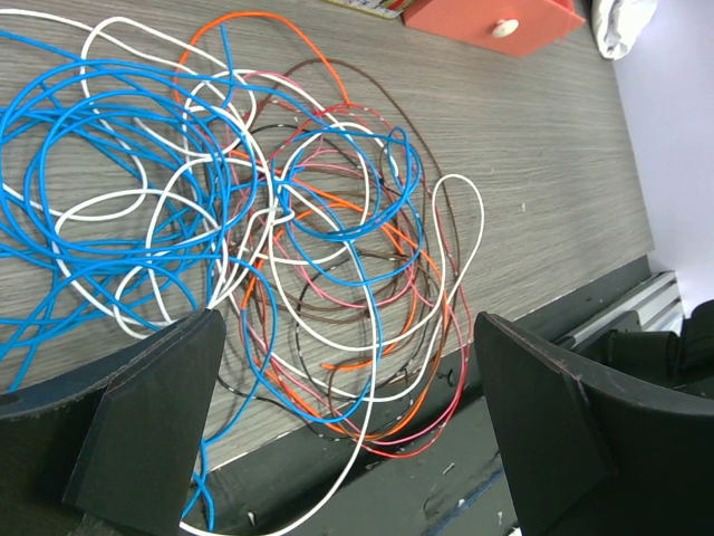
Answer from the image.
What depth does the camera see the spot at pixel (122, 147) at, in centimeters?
I'd estimate 19.1 cm.
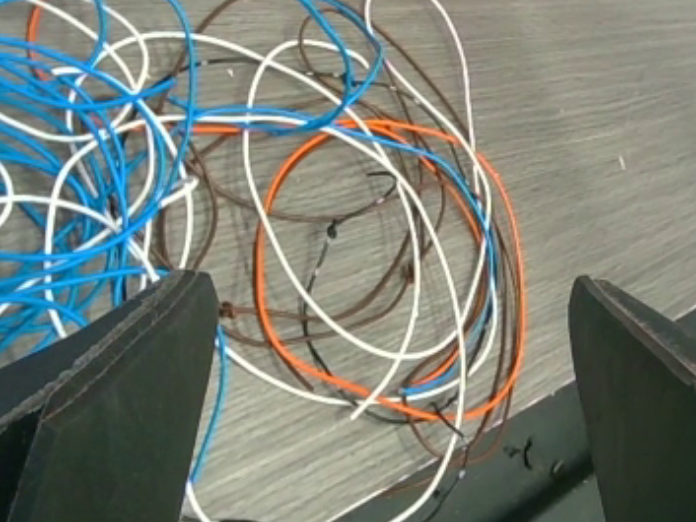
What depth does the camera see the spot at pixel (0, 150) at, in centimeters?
I'd estimate 24.6 cm.
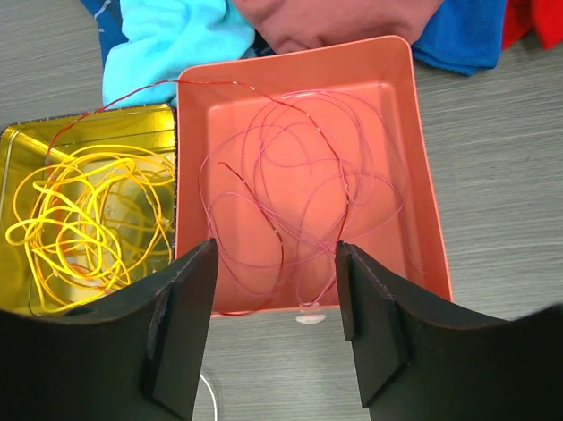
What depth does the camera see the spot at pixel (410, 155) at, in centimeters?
I'd estimate 28.1 cm.
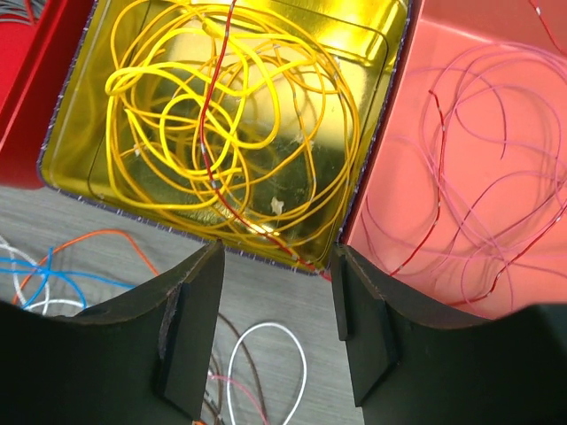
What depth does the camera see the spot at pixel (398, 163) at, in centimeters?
I'd estimate 24.0 cm.
